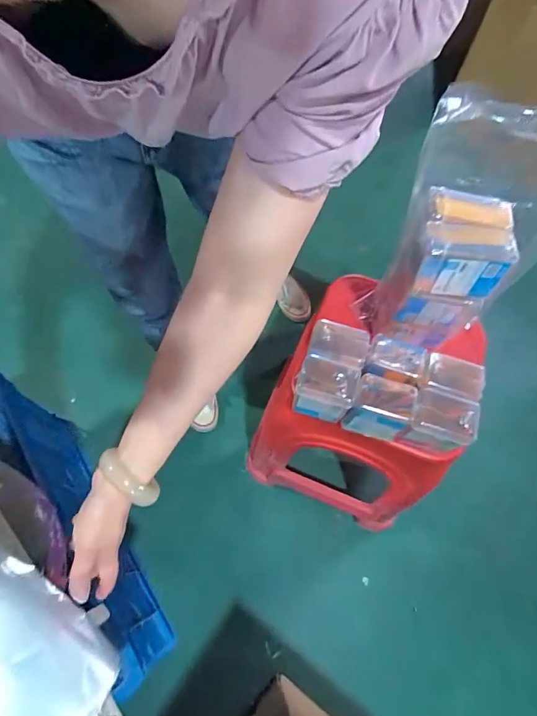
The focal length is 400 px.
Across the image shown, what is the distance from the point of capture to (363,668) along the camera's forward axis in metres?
0.917

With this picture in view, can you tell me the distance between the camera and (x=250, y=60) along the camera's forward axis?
0.218 meters

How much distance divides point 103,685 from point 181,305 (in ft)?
1.249

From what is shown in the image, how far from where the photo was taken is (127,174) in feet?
2.010

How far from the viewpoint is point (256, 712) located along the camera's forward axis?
0.824 metres

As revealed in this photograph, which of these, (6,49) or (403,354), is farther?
(403,354)

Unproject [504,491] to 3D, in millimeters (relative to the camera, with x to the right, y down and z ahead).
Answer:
(1049, 594, 1790)

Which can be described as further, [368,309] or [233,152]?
[368,309]

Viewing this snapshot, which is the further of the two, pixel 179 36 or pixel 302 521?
pixel 302 521

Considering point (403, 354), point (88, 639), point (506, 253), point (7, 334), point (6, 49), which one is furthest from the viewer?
point (7, 334)

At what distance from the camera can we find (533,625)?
1.338 metres

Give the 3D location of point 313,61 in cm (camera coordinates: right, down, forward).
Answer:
(2.4, -15.6, 21.2)

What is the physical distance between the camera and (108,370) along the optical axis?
1.207 m

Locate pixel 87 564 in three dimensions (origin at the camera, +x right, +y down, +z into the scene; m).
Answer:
(-0.178, 0.203, 0.395)

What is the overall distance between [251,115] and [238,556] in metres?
0.972

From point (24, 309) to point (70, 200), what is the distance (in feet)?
2.686

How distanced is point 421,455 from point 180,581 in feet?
2.087

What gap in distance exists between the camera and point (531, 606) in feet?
4.757

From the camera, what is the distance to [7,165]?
4.319ft

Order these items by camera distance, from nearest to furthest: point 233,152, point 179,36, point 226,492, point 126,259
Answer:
1. point 179,36
2. point 233,152
3. point 126,259
4. point 226,492

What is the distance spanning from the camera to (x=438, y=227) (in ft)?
1.570

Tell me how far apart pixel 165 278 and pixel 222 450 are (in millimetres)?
493

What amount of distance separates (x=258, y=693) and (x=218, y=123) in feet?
3.400
